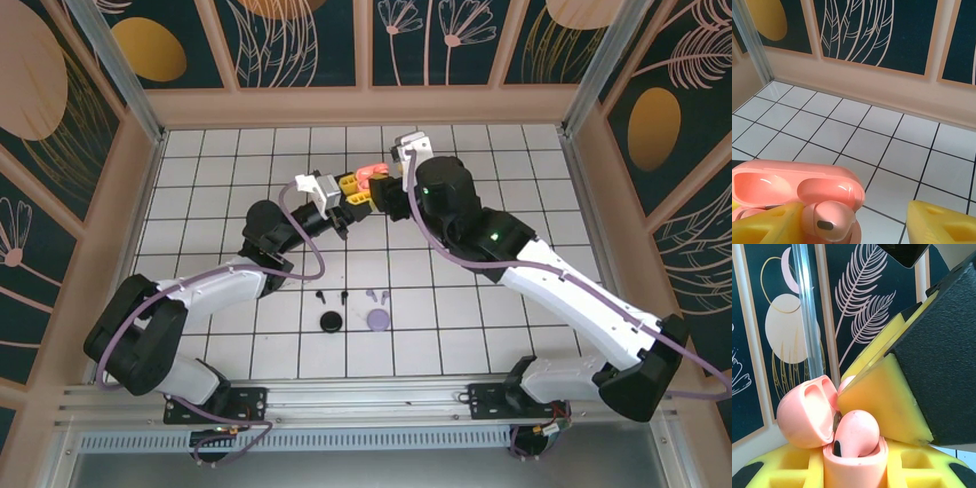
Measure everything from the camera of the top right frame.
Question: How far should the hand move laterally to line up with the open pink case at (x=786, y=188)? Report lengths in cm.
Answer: 3.0 centimeters to the left

